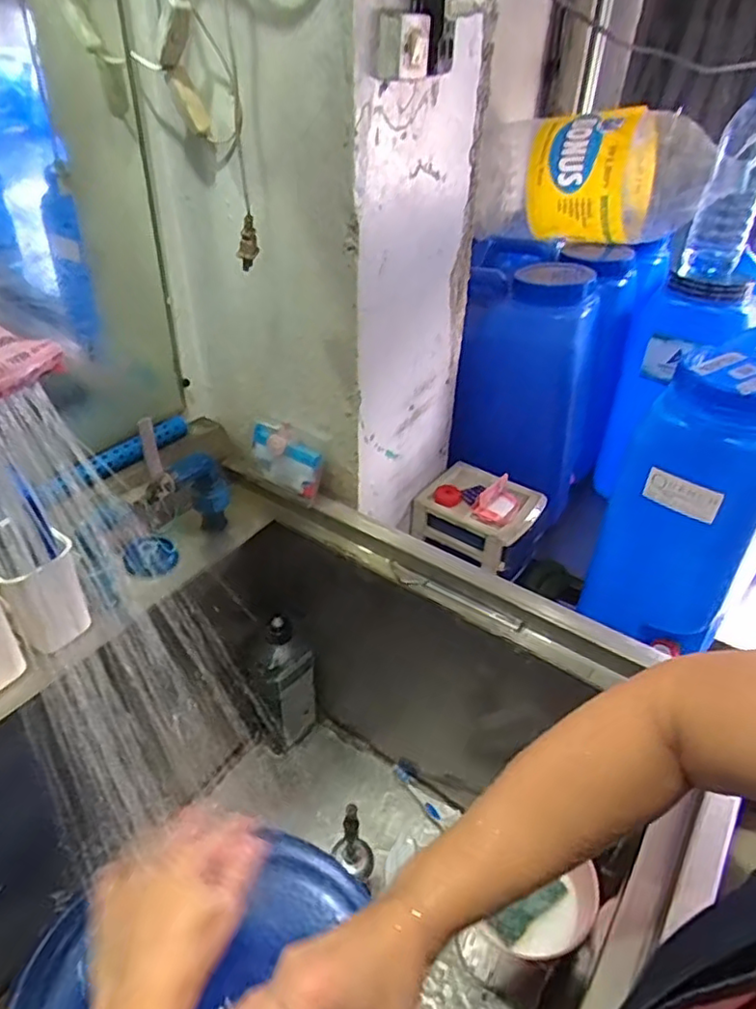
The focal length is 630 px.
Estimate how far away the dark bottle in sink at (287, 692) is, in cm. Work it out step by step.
Opposite edges: (281, 615), (287, 750)
True span: about 19.3 cm
Span in the image = sqrt((287 - 281)^2 + (750 - 615)^2) = 135 px
Distance = focal length * true span / span in the image = 630 * 19.3 / 135 = 90.1 cm
